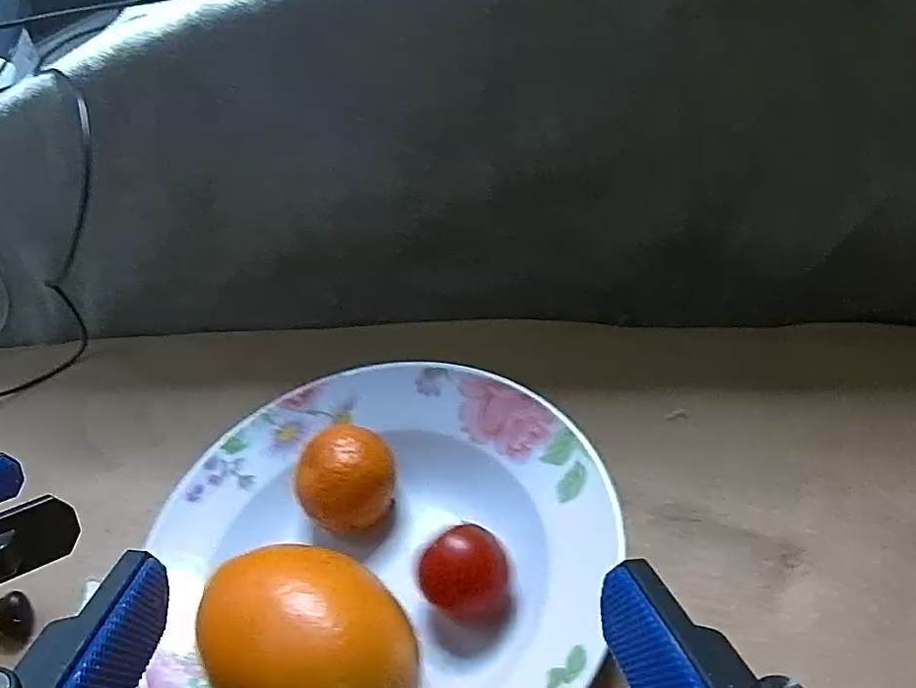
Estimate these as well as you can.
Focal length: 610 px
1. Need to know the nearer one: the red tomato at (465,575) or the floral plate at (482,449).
red tomato
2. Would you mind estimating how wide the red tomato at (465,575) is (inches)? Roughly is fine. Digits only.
1
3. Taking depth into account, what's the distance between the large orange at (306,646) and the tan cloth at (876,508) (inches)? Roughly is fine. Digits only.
8
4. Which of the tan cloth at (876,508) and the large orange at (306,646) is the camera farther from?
tan cloth
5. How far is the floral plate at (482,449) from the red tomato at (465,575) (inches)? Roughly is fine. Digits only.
2
